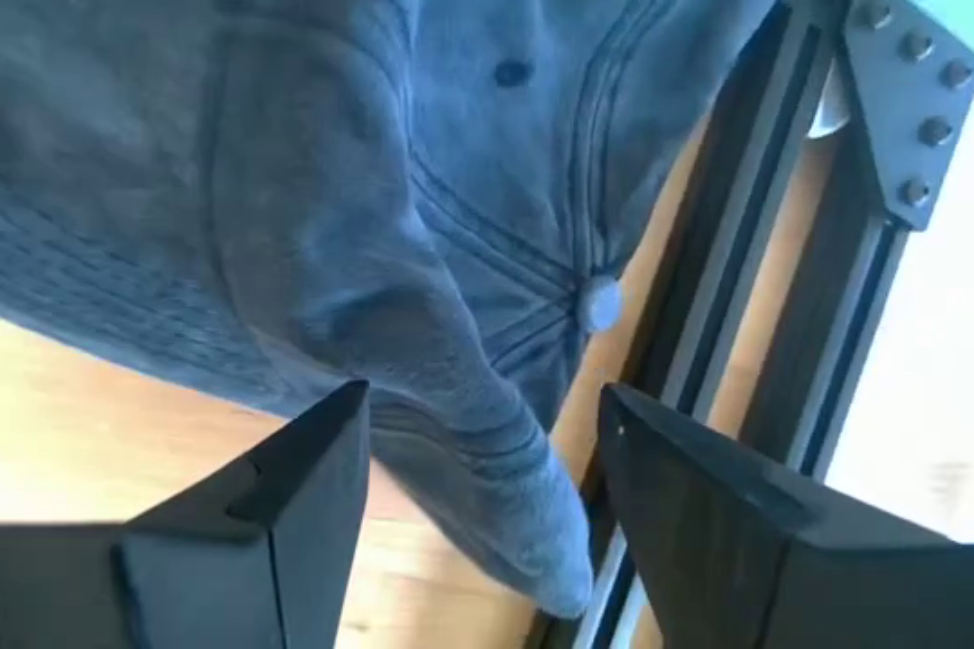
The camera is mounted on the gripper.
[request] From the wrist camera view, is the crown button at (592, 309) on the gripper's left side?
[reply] no
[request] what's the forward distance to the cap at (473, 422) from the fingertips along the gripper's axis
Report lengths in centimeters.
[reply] Roughly 0.7 cm ahead of the tips.
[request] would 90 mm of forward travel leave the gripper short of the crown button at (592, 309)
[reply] no
